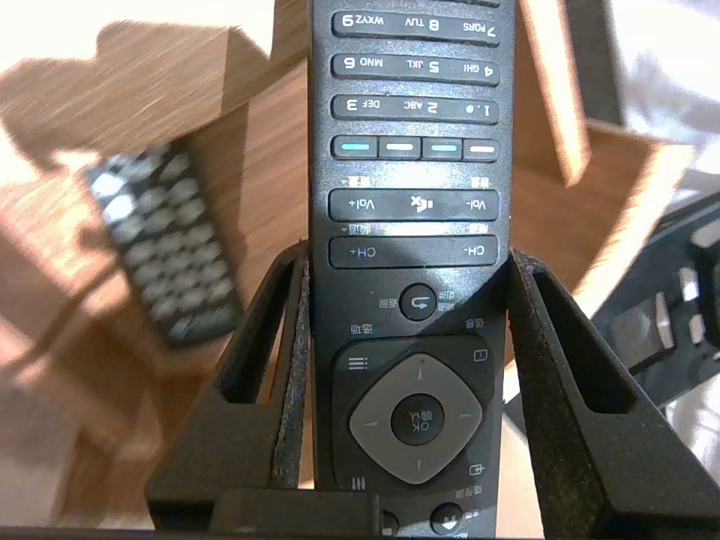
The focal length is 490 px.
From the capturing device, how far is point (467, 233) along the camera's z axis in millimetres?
102

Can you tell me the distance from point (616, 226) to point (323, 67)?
0.186 metres

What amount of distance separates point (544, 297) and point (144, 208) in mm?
197

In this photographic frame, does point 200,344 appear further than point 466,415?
Yes

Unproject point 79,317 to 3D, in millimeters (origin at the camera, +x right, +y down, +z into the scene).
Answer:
(-139, 24, 245)

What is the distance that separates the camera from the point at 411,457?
10.1cm

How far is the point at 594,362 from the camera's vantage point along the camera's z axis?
80mm

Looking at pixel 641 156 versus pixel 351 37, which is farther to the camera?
pixel 641 156

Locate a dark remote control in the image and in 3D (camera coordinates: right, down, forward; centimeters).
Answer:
(412, 151), at (1.1, -2.4, 9.8)

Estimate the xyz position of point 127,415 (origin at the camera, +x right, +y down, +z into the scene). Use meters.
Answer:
(-0.113, 0.071, 0.240)

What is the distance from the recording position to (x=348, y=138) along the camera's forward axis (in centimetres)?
9.6

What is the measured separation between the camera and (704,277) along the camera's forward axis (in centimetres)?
37.9

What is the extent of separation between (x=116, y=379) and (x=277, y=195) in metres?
0.125

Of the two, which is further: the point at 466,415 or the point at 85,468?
the point at 85,468

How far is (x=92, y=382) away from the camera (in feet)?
0.749

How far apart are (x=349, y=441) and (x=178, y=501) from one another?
0.049 metres

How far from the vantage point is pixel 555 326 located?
9.0 cm

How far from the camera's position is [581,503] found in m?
0.064
